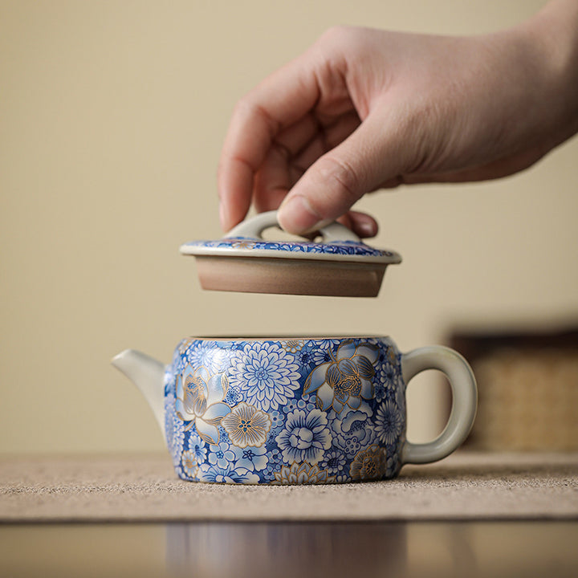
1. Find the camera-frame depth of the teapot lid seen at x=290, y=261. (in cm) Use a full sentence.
The teapot lid seen at x=290, y=261 sits 46.0 centimetres from the camera.
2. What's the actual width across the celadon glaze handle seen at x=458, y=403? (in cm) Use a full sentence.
In reality, the celadon glaze handle seen at x=458, y=403 is 2.8 centimetres wide.
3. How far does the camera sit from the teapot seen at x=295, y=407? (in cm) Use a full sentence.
The depth of the teapot seen at x=295, y=407 is 44.3 centimetres.
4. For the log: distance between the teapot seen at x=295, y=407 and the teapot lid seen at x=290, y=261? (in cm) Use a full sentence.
The vector from the teapot seen at x=295, y=407 to the teapot lid seen at x=290, y=261 has a length of 5.4 centimetres.
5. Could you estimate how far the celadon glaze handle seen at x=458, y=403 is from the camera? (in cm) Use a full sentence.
Relative to the camera, the celadon glaze handle seen at x=458, y=403 sits at a depth of 48.6 centimetres.
